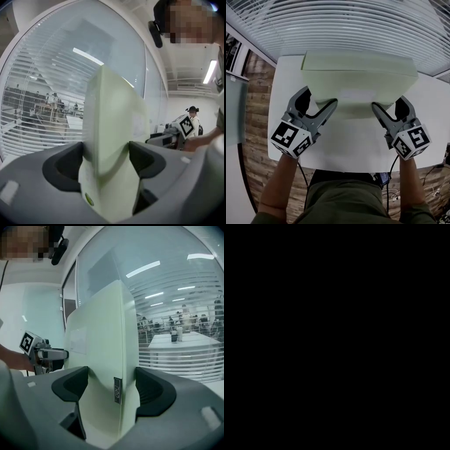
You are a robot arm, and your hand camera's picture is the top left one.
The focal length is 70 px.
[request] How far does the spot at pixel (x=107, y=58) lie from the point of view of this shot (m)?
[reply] The depth is 0.366 metres.
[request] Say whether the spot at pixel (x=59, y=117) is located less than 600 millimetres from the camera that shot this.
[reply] yes
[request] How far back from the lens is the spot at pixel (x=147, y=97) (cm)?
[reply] Estimated at 80.2 centimetres.
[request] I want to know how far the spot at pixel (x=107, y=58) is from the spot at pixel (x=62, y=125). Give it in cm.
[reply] The distance is about 48.3 centimetres.
